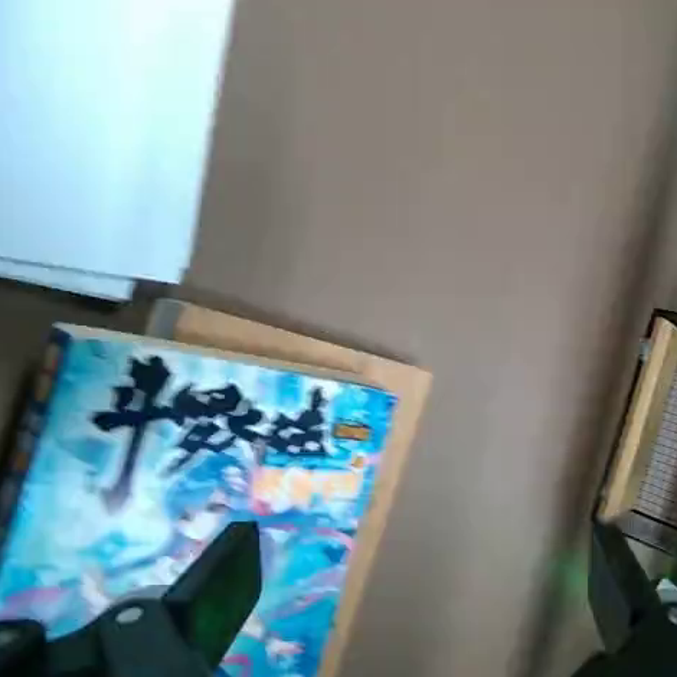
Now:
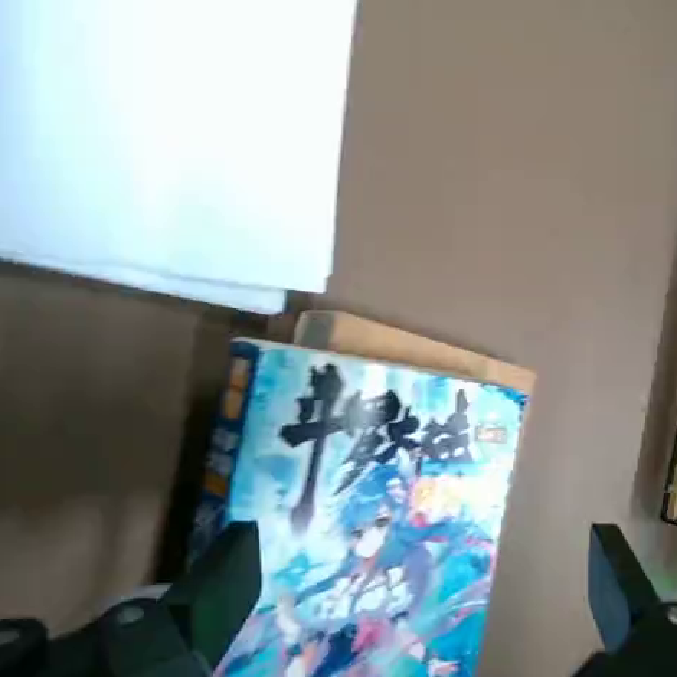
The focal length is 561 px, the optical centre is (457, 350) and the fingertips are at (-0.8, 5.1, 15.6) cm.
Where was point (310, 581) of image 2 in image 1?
[125, 558]
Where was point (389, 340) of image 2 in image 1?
[247, 334]
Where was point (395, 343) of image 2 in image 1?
[256, 338]
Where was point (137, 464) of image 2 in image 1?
out of view
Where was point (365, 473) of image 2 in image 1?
[195, 460]
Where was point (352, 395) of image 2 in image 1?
[181, 386]
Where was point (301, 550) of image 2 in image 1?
[114, 529]
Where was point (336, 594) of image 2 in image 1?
[156, 571]
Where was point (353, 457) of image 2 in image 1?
[182, 444]
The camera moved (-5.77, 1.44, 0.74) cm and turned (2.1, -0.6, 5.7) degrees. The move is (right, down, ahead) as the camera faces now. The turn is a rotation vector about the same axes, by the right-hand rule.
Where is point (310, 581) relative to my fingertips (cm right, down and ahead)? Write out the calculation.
In image 1: (125, 558)
Lens distortion: small
Without the rotation = (125, 558) rotated by (-2.1, 0.6, -5.7) degrees = (151, 613)
Shift in x = 151 - 310 = -159 px
Pixels from centre = 151 - 457 = -306 px
Depth = (focal length * move right - pixels from centre * move ahead) / shift = (561 * (-5.77) - (-306) * 0.74) / (-159) = (-3236.97 - (-226.44)) / (-159) = -3010.53 / (-159) = 18.9 cm
Right of the camera = (x - centre x) * depth / focal length = (310 - 457) * 18.9 / 561 = -5.0 cm
Down from the camera = (y - centre y) * depth / focal length = (581 - 350) * 18.9 / 561 = 7.8 cm
From the fingertips = (right, down, depth) - fingertips = (-5.0, 7.8, 18.9) - (-0.8, 5.1, 15.6) = (-4.2, 2.7, 3.3) cm
Between the fingers? no
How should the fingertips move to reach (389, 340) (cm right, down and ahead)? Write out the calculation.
In image 1: (247, 334)
Lens distortion: small
Without the rotation = (247, 334) rotated by (-2.1, 0.6, -5.7) degrees = (254, 375)
Shift in x = 254 - 389 = -135 px
Pixels from centre = 254 - 457 = -203 px
Depth = (focal length * move right - pixels from centre * move ahead) / shift = (561 * (-5.77) - (-203) * 0.74) / (-135) = (-3236.97 - (-150.22)) / (-135) = -3086.75 / (-135) = 22.9 cm
Right of the camera = (x - centre x) * depth / focal length = (389 - 457) * 22.9 / 561 = -2.8 cm
Down from the camera = (y - centre y) * depth / focal length = (340 - 350) * 22.9 / 561 = -0.4 cm
From the fingertips = (right, down, depth) - fingertips = (-2.8, -0.4, 22.9) - (-0.8, 5.1, 15.6) = (-2.0, -5.5, 7.3) cm
Between the fingers? no
